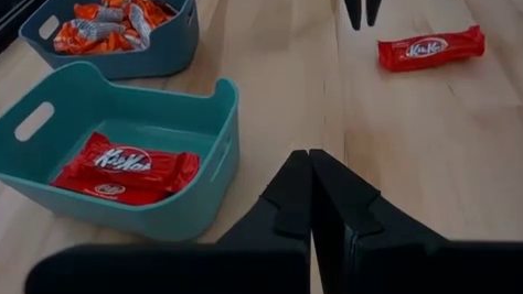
The actual length of the red candy at x=420, y=52 is close to 8.7 cm.
The picture puts the blue-grey bin at x=163, y=58 at a depth of 32.4 cm.
The distance of the teal bin at x=151, y=119 from the red candy at x=420, y=52 is about 23.0 cm.
Seen from the camera, the red candy at x=420, y=52 lies at a depth of 30.1 cm.
